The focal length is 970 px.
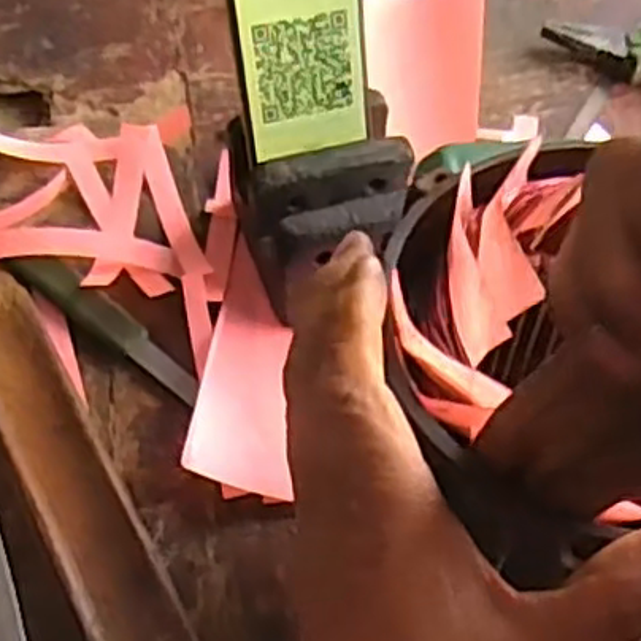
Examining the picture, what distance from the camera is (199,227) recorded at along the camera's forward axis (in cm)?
65.8

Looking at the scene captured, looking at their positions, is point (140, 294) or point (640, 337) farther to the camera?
point (140, 294)

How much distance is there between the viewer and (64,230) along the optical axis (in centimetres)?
64.2

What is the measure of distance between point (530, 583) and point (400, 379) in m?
0.072

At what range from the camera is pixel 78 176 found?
2.189 feet

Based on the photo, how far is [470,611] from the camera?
0.260 m

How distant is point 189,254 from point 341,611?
0.388 meters

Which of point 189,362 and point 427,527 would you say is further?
point 189,362

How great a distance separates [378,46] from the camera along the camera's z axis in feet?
2.754

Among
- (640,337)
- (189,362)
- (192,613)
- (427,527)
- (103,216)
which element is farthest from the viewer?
(103,216)

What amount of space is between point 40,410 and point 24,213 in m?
0.162

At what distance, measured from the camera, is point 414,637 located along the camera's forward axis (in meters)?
0.259

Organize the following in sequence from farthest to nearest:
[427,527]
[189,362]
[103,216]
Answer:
1. [103,216]
2. [189,362]
3. [427,527]

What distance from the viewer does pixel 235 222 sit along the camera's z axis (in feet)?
2.157

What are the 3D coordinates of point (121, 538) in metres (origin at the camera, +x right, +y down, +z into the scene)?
(-0.104, 0.113, 0.501)

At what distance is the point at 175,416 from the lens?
22.22 inches

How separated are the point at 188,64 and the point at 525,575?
22.63 inches

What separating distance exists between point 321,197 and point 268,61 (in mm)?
86

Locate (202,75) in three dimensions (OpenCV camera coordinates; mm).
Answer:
(-89, -185, 755)

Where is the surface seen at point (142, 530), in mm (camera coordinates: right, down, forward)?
(-94, 111, 508)

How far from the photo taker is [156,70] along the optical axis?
2.470ft

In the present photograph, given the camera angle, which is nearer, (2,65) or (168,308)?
(168,308)
